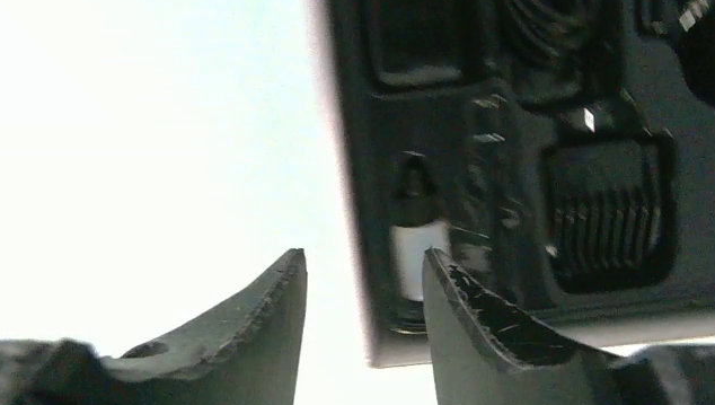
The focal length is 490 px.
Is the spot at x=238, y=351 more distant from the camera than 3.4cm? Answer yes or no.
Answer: Yes.
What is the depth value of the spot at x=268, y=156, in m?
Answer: Approx. 0.247m.
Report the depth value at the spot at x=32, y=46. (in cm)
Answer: Approx. 24.7cm.
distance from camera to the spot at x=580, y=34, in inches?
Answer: Approx. 7.6in.
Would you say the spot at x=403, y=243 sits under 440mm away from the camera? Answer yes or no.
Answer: Yes.
